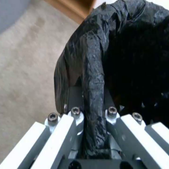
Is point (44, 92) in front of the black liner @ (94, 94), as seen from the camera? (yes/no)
No.
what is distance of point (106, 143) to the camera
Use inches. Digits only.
3.3
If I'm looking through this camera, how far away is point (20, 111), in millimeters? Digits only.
389
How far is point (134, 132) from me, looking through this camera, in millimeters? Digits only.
71
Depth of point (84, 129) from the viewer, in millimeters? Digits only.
92
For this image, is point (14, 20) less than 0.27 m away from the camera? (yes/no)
No.
